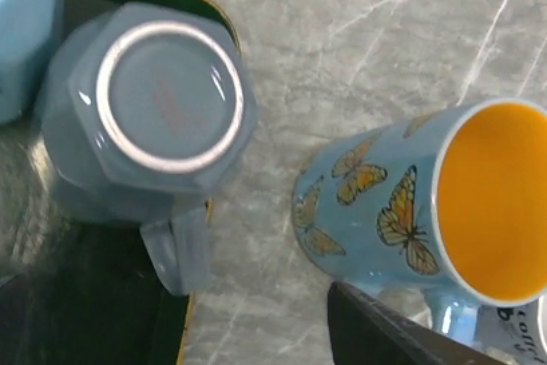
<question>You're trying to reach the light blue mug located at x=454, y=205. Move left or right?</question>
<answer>right</answer>
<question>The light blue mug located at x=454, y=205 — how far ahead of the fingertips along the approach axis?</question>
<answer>9.6 centimeters</answer>
